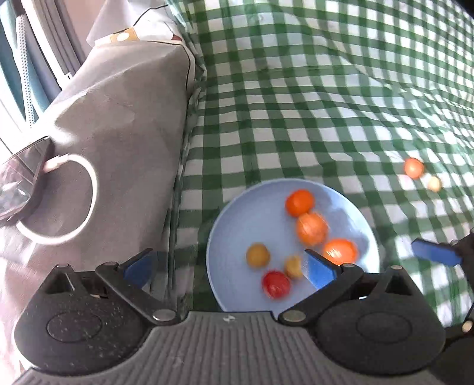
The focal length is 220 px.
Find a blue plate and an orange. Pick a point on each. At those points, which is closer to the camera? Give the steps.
Blue plate: at (255, 217), depth ≈ 25.9 cm
Orange: at (311, 226), depth ≈ 22.3 cm
Compare the depths: 22.3 < 25.9
Answer: orange
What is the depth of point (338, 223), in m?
0.248
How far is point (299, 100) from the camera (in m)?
0.405
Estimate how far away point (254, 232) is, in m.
0.251
